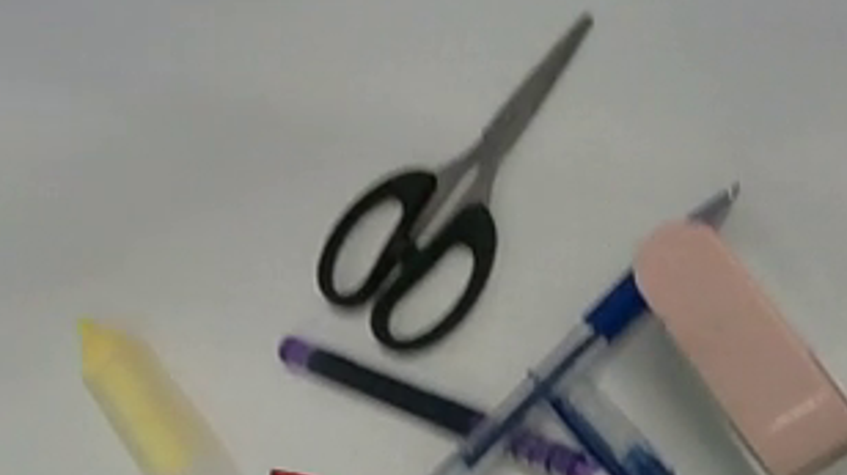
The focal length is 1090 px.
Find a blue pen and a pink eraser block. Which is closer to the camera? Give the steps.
Blue pen: pixel (617, 308), depth ≈ 28.6 cm
Pink eraser block: pixel (796, 421), depth ≈ 23.4 cm
Comparison: 23.4 < 28.6
Closer to the camera: pink eraser block
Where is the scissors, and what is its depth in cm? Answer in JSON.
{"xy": [441, 199], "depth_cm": 33.6}
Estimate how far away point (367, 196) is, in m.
0.350
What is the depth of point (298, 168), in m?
0.374
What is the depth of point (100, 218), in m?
0.424
